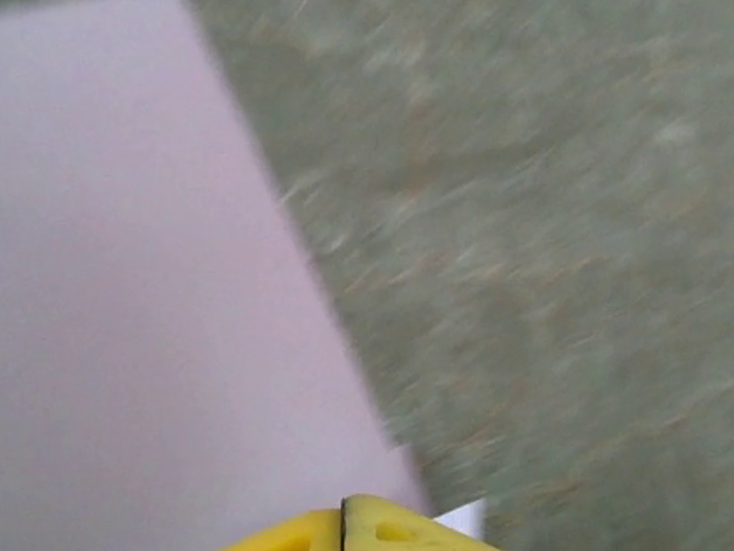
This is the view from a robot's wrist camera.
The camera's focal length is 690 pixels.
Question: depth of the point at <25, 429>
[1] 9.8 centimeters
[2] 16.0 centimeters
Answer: 1

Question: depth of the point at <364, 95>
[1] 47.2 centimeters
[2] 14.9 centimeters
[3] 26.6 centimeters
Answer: 2

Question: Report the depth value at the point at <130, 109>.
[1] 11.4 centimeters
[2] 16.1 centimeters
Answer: 1

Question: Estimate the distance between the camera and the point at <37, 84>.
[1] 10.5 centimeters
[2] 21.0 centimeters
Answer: 1

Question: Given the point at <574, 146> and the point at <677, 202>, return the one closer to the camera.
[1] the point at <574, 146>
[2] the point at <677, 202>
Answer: 1

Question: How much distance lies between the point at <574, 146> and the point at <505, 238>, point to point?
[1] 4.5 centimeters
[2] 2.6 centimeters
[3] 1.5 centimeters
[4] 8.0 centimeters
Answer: 1

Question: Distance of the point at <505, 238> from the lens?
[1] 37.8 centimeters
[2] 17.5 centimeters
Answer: 2

